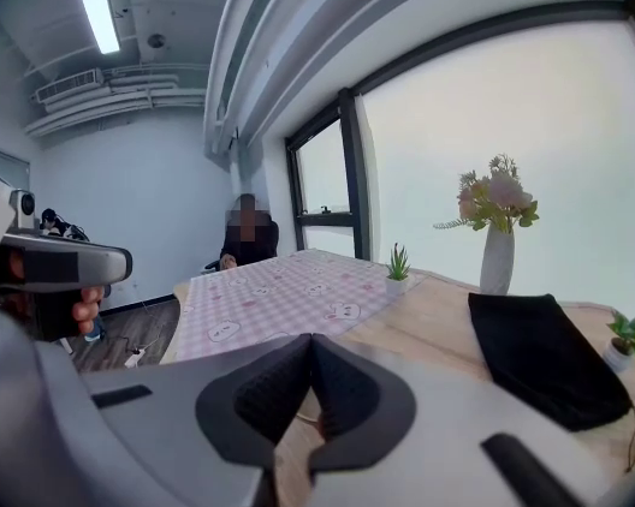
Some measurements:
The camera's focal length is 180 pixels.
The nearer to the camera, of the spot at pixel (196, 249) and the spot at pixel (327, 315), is the spot at pixel (327, 315).
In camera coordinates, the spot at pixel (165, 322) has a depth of 1.74 metres.
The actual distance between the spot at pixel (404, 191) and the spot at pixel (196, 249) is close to 2.65 metres.
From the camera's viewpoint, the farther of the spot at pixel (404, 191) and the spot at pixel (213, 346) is the spot at pixel (404, 191).
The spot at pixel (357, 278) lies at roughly 0.63 metres from the camera.
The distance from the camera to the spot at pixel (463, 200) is 0.32 metres.
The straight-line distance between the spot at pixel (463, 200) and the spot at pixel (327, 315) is 0.41 metres.
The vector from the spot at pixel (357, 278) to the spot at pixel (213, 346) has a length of 0.48 metres.
